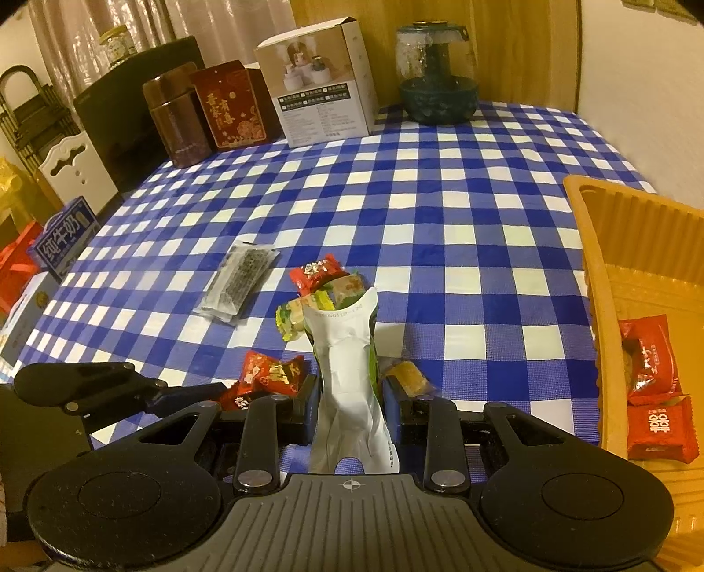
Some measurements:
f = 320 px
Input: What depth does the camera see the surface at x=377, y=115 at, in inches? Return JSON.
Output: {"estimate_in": 19.9}
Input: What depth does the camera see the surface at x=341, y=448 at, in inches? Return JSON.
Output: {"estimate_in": 4.9}
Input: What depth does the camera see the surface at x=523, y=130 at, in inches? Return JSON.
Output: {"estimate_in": 15.6}
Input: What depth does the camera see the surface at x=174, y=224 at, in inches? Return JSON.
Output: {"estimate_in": 15.6}
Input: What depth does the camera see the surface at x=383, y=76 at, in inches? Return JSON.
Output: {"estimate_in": 18.8}
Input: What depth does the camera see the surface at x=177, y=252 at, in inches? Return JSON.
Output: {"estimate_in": 13.7}
